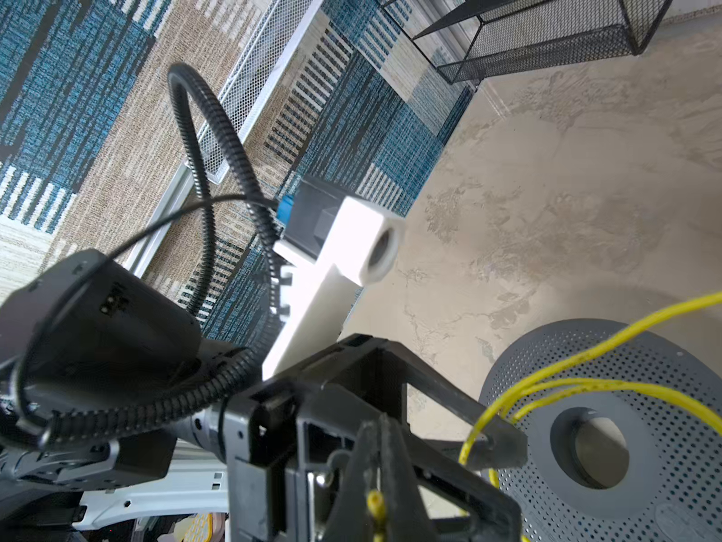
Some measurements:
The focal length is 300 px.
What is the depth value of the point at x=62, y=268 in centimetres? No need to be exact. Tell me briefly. Somewhere near 14 centimetres.
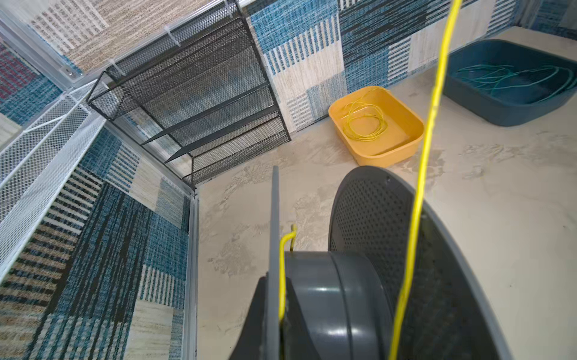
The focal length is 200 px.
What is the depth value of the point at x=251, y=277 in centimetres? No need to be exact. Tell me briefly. Somewhere near 46 centimetres.
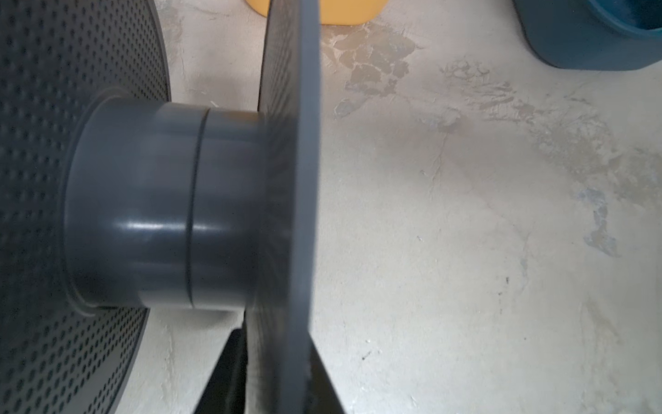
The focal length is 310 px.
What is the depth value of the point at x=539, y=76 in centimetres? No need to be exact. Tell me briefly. Somewhere near 35 centimetres.
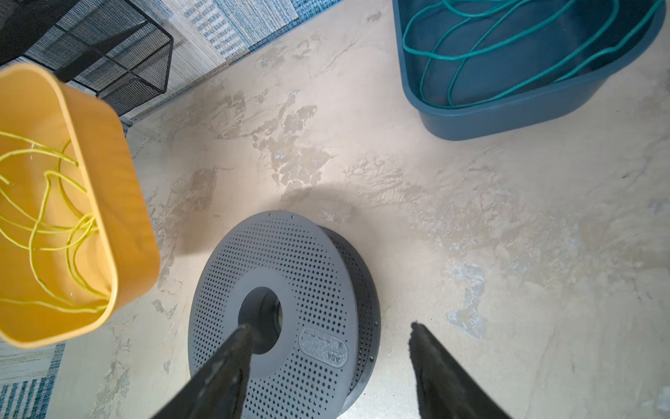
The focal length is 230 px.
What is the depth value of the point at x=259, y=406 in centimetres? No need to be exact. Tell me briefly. Somewhere near 20 centimetres.
